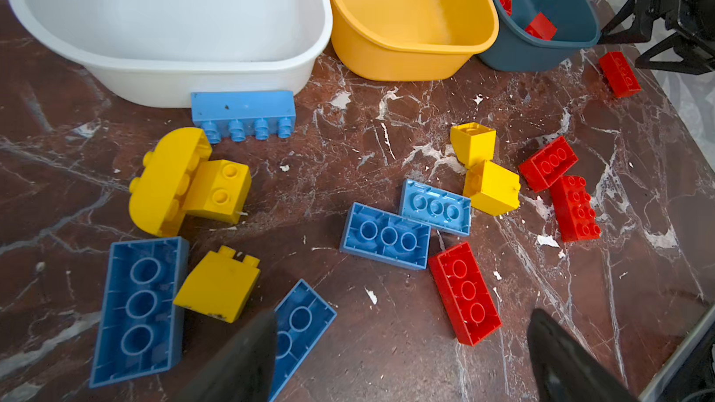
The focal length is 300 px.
Operator: If x-coordinates increased from the right edge toward the left edge, would the red lego seen at 463,289 have a lower x-coordinate than the blue lego seen at 138,342?
Robot: Yes
Operator: Scanning the picture right to left like Arabic text, which would you reach first, the red lego seen at 463,289 or the blue lego seen at 138,342?
Robot: The red lego
